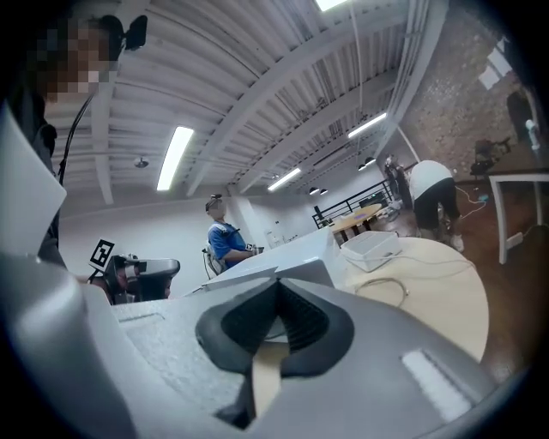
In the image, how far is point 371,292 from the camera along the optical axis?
26.7 centimetres

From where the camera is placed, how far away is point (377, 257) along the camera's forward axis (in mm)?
366

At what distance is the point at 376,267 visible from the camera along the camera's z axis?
0.357 m
